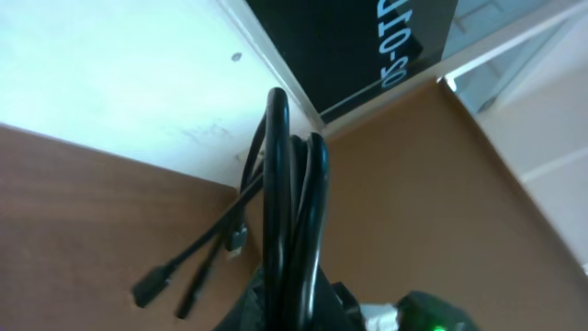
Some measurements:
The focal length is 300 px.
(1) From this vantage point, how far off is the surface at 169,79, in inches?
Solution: 19.6 inches.
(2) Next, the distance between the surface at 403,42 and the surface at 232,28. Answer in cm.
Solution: 53.3 centimeters.
